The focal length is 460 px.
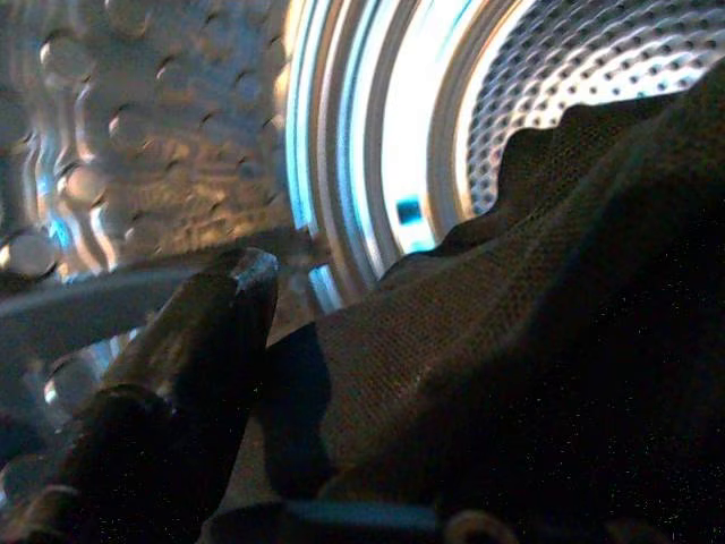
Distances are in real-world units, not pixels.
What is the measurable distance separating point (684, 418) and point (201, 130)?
346mm

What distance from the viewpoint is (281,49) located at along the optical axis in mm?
386

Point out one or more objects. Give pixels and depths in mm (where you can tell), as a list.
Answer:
- dark brownish woven cloth [544,295]
- perforated steel drum [566,79]: 382 mm

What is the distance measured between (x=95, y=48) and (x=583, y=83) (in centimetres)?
35.7

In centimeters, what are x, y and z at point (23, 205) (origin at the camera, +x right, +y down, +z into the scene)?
(-18.5, -3.3, 24.9)

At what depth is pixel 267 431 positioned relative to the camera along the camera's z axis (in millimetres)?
80

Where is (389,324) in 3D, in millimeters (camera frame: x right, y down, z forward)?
(5, 10, 82)

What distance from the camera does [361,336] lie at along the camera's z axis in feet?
0.275

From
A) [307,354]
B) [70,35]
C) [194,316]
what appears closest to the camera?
[194,316]

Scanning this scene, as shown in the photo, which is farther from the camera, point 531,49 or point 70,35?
point 531,49

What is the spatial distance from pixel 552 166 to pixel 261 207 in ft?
1.153

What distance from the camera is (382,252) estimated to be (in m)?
0.462

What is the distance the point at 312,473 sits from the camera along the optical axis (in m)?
0.073

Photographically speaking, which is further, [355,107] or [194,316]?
[355,107]

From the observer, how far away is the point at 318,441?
7.6cm

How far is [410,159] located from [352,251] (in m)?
0.106

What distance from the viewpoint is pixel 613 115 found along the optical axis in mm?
81

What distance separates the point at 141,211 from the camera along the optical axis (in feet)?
0.990
